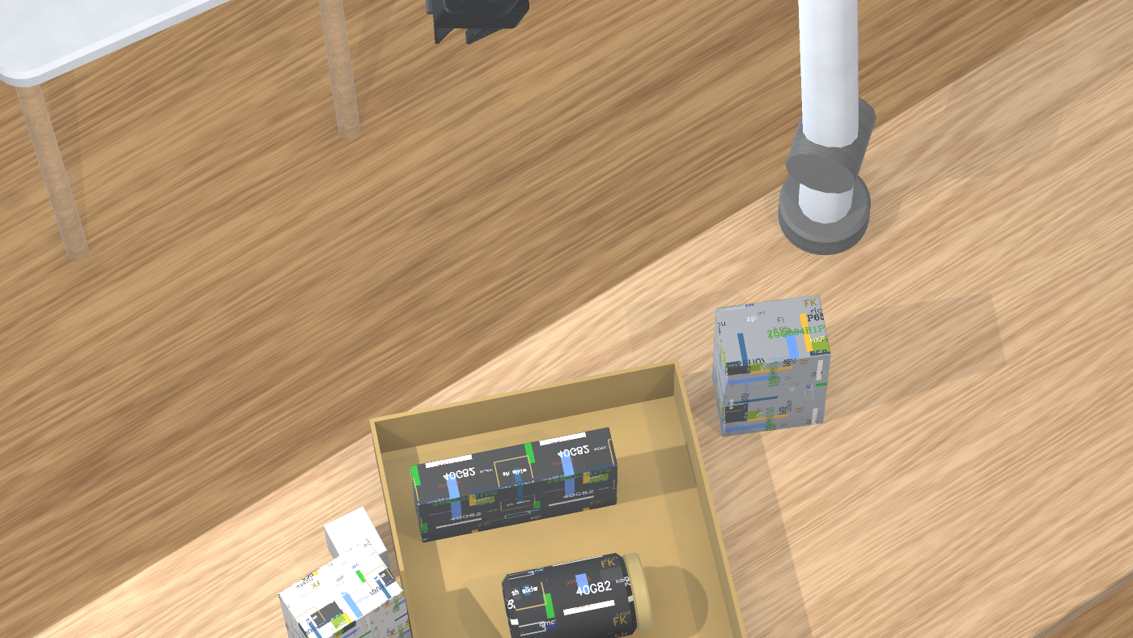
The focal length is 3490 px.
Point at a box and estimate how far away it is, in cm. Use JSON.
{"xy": [515, 484], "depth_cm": 324.5}
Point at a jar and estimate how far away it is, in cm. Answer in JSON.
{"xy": [579, 599], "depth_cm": 322.2}
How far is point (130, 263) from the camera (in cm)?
439.5
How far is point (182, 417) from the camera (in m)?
4.297
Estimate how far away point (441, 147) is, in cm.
446.3
